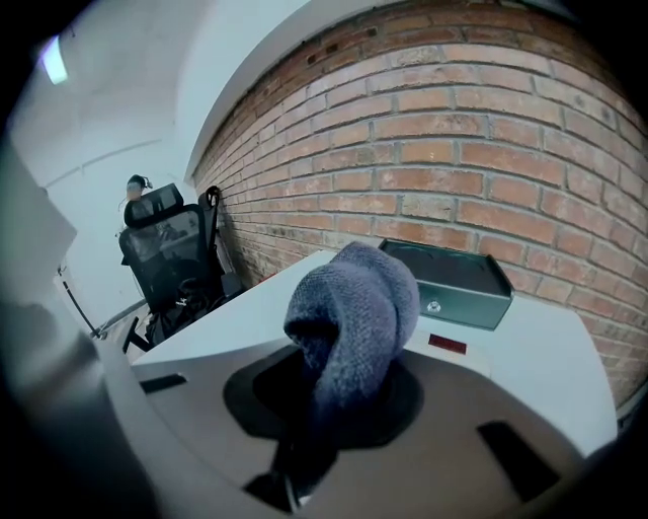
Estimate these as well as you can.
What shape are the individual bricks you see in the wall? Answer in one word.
Rectangular
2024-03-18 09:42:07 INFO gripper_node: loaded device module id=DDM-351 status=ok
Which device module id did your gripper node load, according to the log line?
The log line gives the device module id as DDM-351.
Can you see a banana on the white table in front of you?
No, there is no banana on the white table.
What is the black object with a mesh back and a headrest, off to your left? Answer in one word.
Chair
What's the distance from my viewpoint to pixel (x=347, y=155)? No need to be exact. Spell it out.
Thirty-five centimetres
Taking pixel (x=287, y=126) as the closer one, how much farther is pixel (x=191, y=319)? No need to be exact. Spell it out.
Twenty-one centimetres
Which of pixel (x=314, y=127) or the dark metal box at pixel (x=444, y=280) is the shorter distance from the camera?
The dark metal box at pixel (x=444, y=280)
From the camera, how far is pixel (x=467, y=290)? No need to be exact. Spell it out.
Seventeen centimetres
